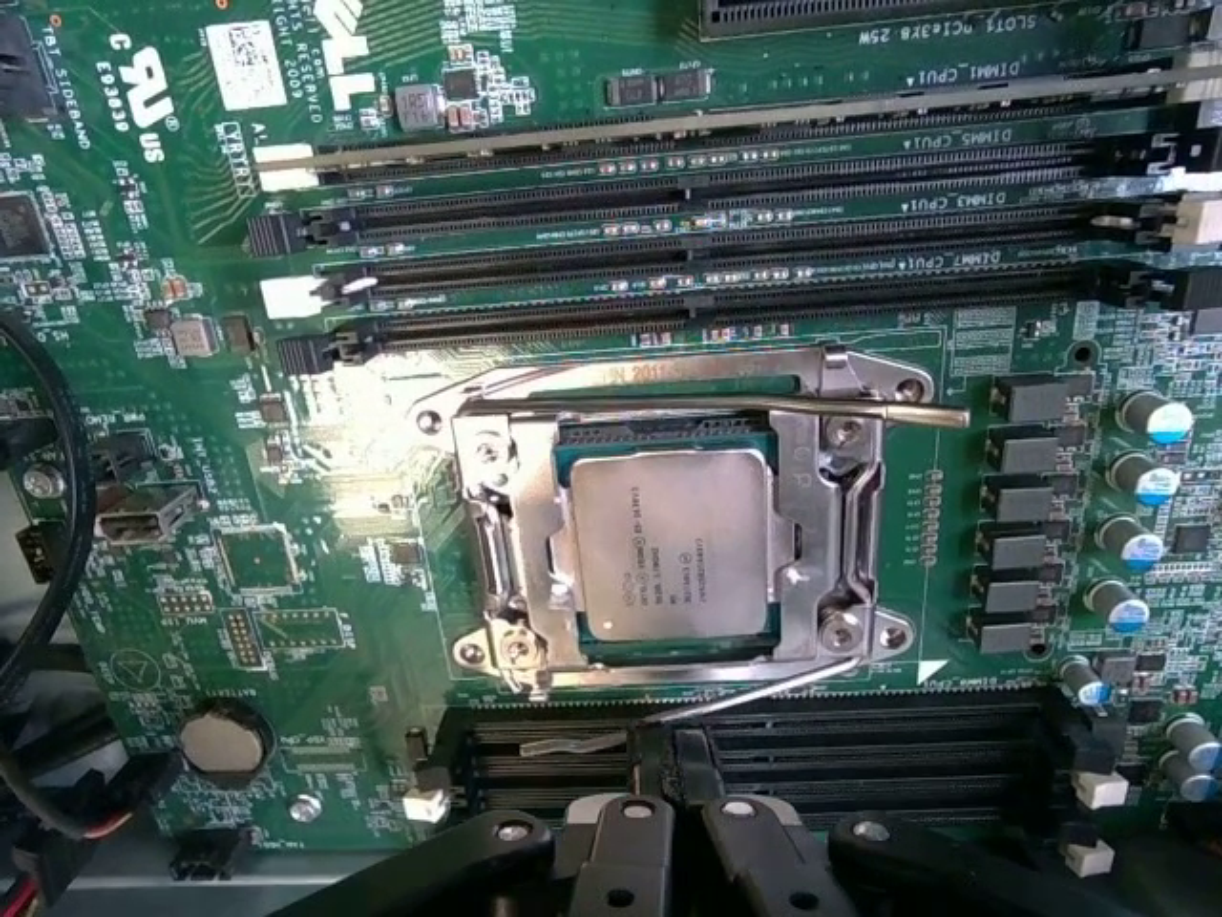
1. To grasp the cpu, what opening width is needed? Round it.
Approximately 4 cm.
2. Please estimate how far the cpu at [673, 547] lies from the motherboard at [113, 230]. Round it.
Approximately 13 cm.
